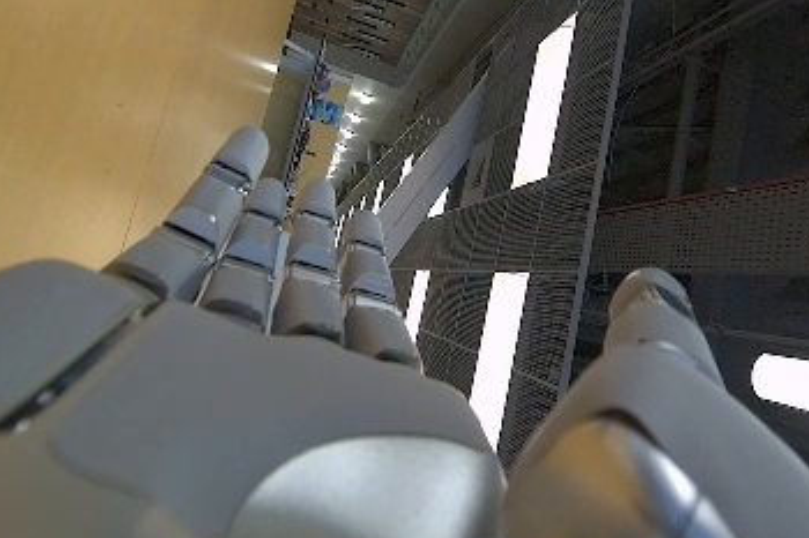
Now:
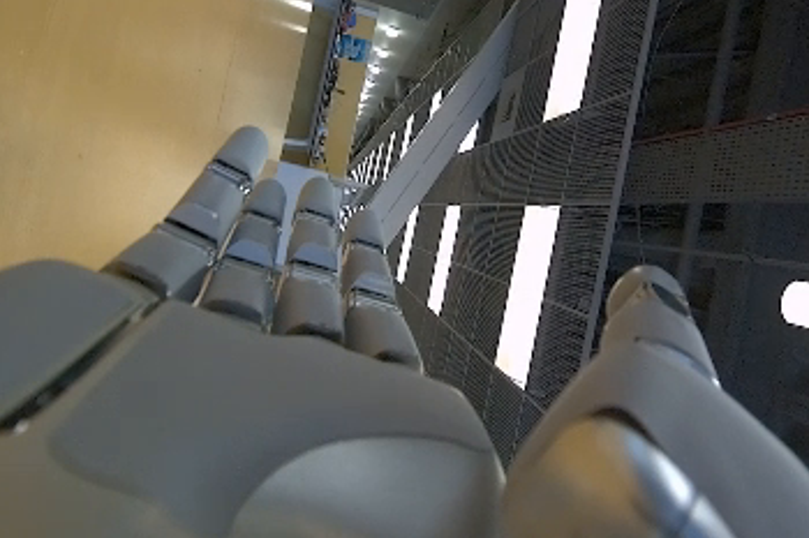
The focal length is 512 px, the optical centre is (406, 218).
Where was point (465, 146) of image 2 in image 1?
[435, 211]
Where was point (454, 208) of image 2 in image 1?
[423, 274]
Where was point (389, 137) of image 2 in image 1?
[359, 201]
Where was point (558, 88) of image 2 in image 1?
[524, 158]
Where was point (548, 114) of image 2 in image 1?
[517, 181]
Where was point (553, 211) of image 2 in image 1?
[522, 278]
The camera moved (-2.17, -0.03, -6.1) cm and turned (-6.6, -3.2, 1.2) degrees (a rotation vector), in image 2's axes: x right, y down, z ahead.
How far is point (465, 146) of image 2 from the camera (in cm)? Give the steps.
In image 1: (435, 211)
Lens distortion: small
Corrected for the turn = (435, 211) rotated by (6.6, 3.2, -1.2) degrees = (463, 151)
Shift in y = 151 - 146 = 5 px, too small to triangulate
Estimated depth ~ 570.4 cm
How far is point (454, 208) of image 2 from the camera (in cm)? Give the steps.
In image 1: (423, 274)
Lens distortion: small
Corrected for the turn = (423, 274) rotated by (6.6, 3.2, -1.2) degrees = (452, 214)
Shift in y = 214 - 208 = 6 px, too small to triangulate
Estimated depth ~ 561.5 cm
